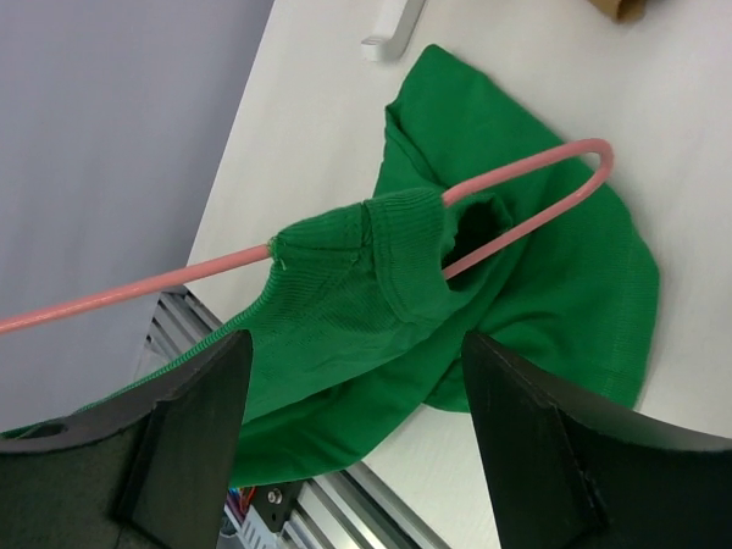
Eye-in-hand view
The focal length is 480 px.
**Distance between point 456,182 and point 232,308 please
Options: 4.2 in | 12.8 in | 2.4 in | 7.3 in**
12.8 in

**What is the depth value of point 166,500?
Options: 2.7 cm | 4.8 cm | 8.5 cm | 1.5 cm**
8.5 cm

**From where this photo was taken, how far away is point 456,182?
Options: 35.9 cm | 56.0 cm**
35.9 cm

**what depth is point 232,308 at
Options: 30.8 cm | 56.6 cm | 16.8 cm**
56.6 cm

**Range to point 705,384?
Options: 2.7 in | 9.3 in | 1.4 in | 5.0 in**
9.3 in

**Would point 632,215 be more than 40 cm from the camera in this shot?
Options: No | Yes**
No

